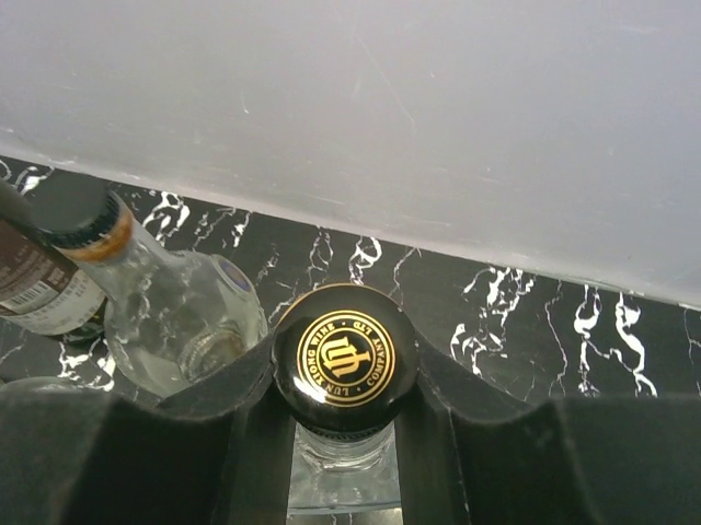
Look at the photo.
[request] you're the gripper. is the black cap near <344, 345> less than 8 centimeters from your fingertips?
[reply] yes
